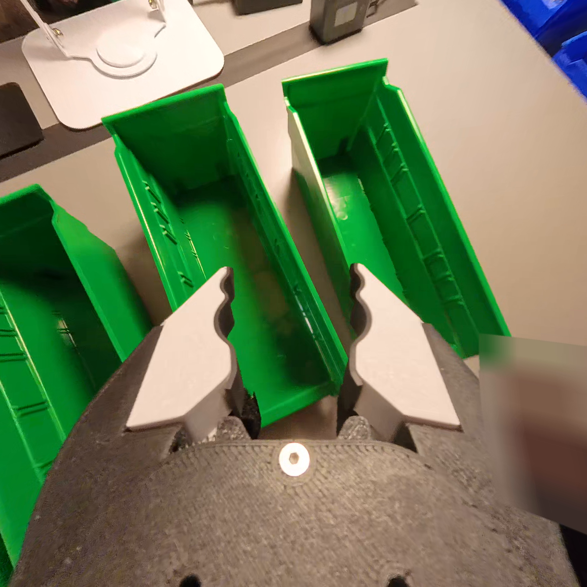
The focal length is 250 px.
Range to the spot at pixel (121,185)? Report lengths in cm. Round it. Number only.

30

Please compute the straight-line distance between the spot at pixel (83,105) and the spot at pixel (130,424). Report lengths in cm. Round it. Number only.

43

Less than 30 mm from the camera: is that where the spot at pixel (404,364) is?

Nope

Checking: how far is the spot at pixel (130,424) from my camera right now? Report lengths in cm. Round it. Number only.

6

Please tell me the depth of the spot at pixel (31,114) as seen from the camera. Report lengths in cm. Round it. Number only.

31

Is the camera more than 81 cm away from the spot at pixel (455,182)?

Nope

